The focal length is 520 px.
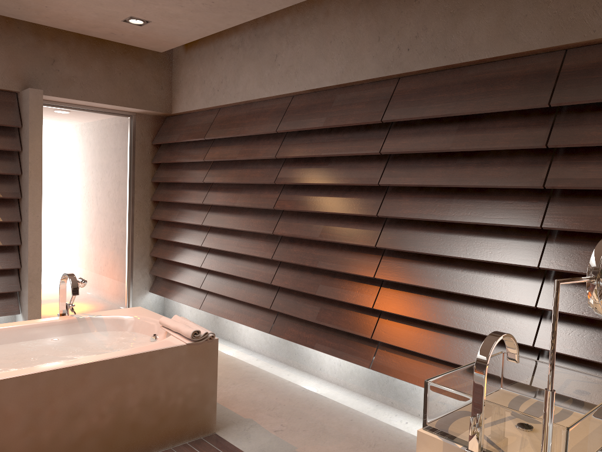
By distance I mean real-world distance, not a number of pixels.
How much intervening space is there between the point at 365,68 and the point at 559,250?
5.34 ft

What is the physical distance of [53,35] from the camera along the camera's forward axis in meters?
4.36

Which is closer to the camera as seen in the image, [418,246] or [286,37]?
[418,246]

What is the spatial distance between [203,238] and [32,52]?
6.77 feet

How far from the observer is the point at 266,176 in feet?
13.1

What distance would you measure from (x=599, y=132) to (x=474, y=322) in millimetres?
1092

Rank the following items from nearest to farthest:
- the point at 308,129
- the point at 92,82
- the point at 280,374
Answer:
1. the point at 308,129
2. the point at 280,374
3. the point at 92,82

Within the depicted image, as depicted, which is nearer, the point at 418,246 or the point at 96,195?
the point at 418,246

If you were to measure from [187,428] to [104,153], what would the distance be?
3.23 m

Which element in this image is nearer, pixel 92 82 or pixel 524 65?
pixel 524 65

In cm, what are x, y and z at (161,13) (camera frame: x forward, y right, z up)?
(369, -99, 151)

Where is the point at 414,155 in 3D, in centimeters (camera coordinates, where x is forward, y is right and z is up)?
(308, 67, 41)

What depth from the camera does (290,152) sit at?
12.3ft

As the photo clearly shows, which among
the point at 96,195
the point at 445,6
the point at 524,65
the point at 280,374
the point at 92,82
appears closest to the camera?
the point at 524,65

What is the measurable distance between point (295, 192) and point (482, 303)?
159 cm

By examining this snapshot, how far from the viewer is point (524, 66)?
8.60ft

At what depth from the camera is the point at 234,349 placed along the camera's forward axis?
4.41 metres

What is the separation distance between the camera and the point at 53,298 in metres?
4.78

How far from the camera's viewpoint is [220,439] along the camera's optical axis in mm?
2647

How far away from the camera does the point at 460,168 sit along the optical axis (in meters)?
2.81

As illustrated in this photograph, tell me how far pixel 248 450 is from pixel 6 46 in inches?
143

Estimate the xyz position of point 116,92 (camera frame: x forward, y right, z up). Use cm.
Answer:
(476, -168, 121)

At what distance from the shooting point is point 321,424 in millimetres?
2874
